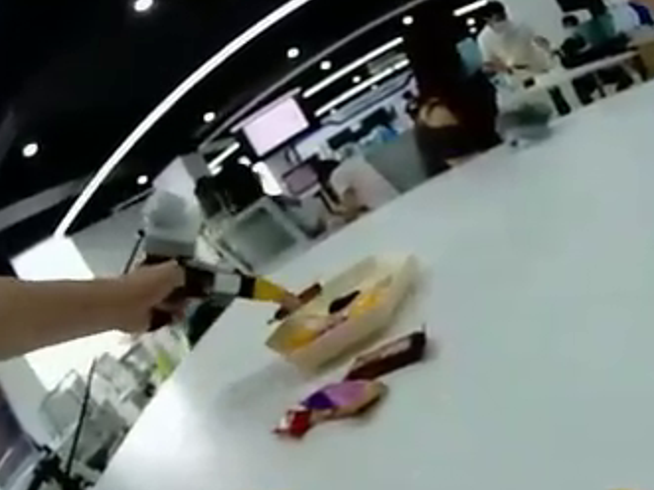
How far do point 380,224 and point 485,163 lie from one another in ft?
0.949

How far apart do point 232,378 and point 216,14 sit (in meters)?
3.846

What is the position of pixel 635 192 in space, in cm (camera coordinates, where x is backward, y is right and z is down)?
(-34.3, 30.8, -6.6)

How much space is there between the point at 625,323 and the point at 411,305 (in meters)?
0.250

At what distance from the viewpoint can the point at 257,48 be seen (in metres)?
4.895

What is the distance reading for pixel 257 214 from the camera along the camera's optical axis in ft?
6.865

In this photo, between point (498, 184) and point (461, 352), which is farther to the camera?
point (498, 184)

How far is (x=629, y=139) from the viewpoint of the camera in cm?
50.8

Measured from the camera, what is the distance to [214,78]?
4914 millimetres

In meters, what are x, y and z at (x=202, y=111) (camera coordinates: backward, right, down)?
(-5.314, -1.762, -1.792)

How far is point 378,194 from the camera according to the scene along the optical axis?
206.0cm

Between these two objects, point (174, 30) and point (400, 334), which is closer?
point (400, 334)

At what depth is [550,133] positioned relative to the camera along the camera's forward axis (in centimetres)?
86.3

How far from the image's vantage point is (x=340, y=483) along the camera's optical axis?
9.69 inches

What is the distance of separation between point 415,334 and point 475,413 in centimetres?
11.4

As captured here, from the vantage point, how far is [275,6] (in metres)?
3.769

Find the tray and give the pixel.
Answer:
[344, 311]

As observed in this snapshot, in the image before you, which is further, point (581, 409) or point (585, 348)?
point (585, 348)
